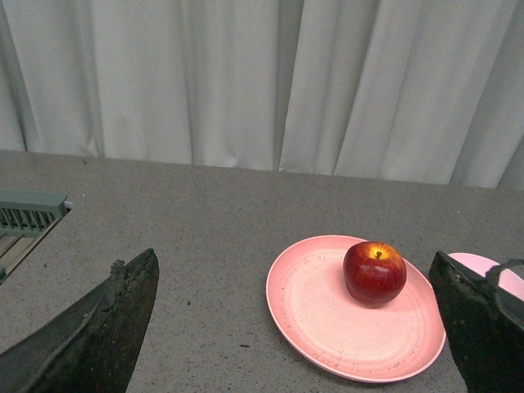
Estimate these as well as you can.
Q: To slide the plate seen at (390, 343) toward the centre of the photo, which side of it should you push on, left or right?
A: right
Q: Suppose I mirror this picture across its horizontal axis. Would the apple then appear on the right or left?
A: right
